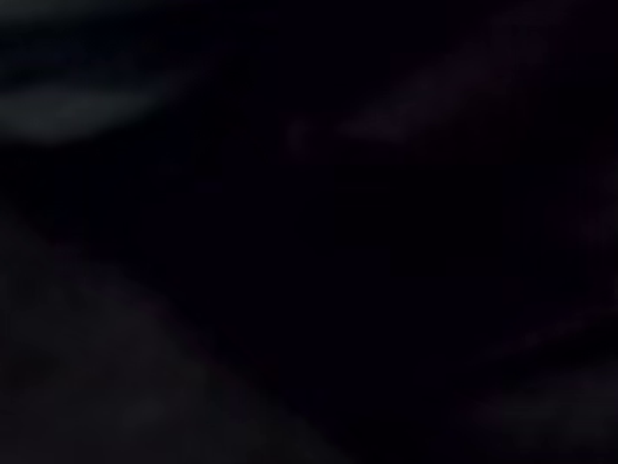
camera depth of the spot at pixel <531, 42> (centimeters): 7.2
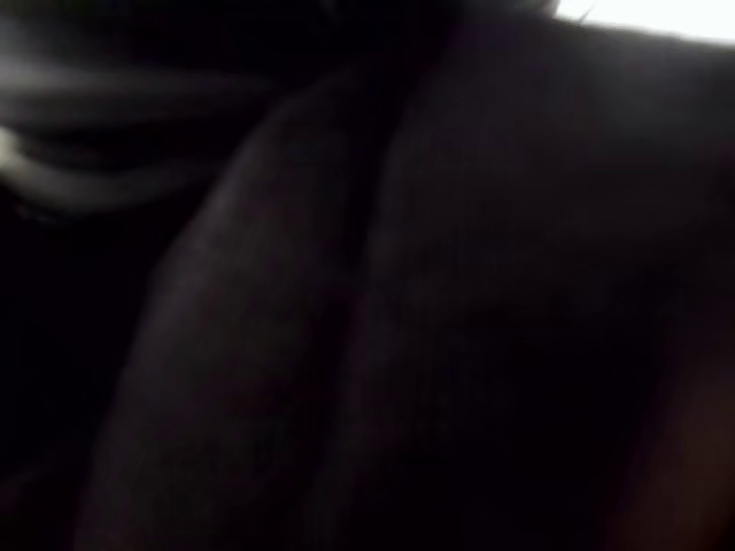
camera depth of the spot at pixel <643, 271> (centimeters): 6.1
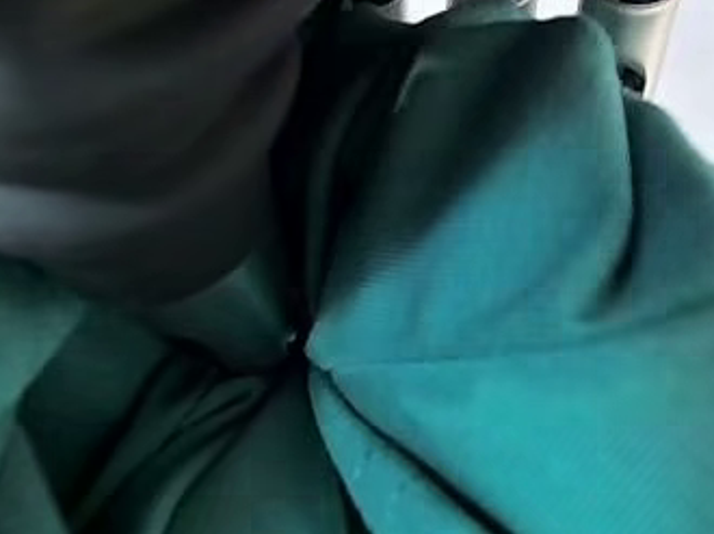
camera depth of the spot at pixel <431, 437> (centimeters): 7.3
